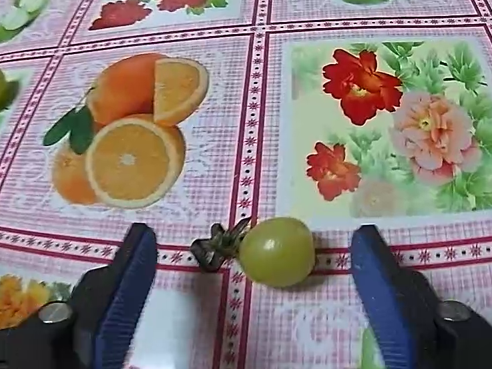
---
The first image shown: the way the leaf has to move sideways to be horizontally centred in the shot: right.
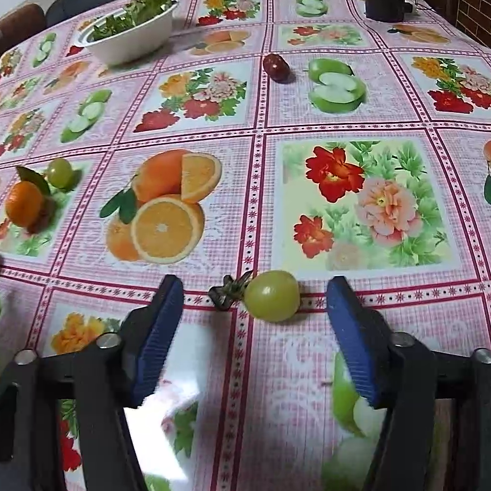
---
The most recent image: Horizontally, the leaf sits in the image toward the left.
